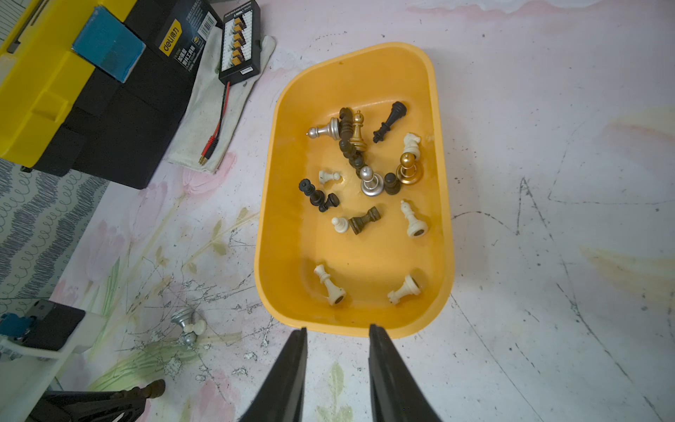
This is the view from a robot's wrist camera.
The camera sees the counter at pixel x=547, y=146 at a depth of 21 centimeters.
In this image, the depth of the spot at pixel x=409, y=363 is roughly 21 centimeters.
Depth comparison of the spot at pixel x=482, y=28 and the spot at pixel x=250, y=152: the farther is the spot at pixel x=250, y=152.
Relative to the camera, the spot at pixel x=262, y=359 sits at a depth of 26 centimeters.
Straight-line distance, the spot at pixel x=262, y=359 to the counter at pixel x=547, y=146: 34 centimeters.
